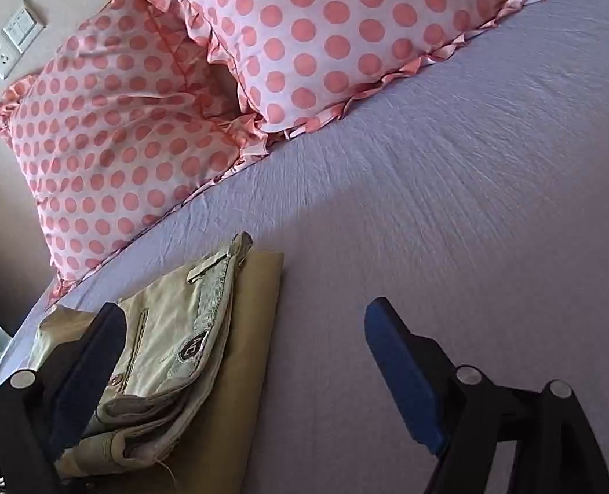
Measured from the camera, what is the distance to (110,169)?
48.1cm

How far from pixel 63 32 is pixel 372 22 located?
55.2 centimetres

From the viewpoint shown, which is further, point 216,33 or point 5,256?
point 5,256

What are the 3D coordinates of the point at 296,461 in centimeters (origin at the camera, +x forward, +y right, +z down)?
(15.1, 0.1, 10.5)

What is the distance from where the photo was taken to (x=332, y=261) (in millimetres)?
242

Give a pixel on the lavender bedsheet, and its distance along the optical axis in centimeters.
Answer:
(508, 181), 19.5 centimeters

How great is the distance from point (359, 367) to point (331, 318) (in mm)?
41

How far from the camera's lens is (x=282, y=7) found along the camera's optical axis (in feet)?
1.089

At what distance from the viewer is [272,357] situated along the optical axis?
20.9cm

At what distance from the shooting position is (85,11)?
17.27 inches

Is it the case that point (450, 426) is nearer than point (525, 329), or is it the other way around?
point (450, 426)

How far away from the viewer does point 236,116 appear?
0.547 m

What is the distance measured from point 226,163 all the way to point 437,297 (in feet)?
1.226

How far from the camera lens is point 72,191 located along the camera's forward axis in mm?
492

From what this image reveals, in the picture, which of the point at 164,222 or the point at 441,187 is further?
the point at 164,222

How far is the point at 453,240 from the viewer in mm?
196

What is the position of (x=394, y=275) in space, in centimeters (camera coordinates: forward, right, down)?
(20.4, 5.3, 1.7)

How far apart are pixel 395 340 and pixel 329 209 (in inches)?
7.74
